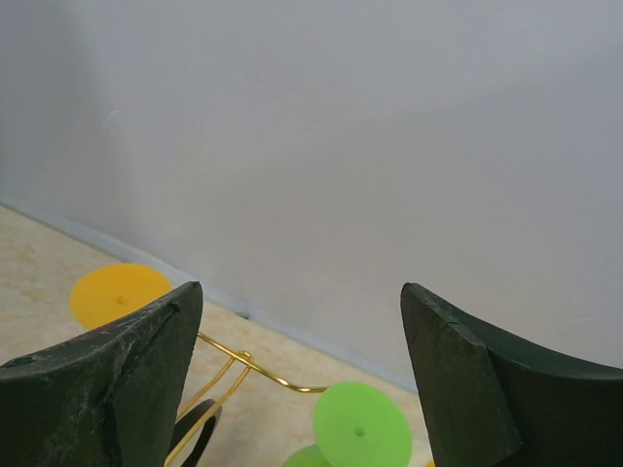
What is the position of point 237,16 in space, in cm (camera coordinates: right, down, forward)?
(-9.0, -26.8, 46.0)

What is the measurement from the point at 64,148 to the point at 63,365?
2.263ft

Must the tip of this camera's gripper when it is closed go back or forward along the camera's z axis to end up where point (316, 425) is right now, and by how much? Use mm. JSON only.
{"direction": "forward", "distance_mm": 133}

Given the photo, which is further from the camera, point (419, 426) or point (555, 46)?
point (419, 426)

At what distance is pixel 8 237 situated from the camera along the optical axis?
63.6cm

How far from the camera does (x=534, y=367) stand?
0.068 meters

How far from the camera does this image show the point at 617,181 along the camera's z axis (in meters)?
0.438

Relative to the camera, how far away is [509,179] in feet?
1.540

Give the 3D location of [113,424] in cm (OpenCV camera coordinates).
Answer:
(-4.3, 4.1, 8.1)

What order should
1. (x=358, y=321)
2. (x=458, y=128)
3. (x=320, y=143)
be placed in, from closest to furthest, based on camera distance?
(x=458, y=128), (x=320, y=143), (x=358, y=321)

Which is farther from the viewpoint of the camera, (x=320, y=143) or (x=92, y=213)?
(x=92, y=213)

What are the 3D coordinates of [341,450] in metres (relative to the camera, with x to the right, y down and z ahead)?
(0.021, 0.155, 0.273)

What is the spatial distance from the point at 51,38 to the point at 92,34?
2.87 inches

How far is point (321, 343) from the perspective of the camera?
0.679 metres

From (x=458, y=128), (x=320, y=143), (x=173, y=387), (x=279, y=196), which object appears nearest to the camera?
(x=173, y=387)

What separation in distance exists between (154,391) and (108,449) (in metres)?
0.024

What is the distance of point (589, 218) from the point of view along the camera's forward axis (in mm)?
467

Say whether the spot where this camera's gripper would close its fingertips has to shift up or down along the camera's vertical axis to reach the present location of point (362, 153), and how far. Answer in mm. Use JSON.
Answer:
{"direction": "up", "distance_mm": 130}

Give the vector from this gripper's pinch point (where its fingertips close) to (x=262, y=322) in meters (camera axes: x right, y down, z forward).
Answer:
(-0.083, 0.132, 0.528)

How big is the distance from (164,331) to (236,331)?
0.552 metres

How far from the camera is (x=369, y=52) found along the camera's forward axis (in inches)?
17.35

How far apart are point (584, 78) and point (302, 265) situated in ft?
1.424

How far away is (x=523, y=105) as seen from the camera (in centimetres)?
42.6

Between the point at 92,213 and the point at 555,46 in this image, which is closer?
the point at 555,46

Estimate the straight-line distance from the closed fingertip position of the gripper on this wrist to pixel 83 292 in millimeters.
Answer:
231

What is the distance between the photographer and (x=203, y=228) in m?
0.639

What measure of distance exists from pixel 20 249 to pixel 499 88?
0.747 m
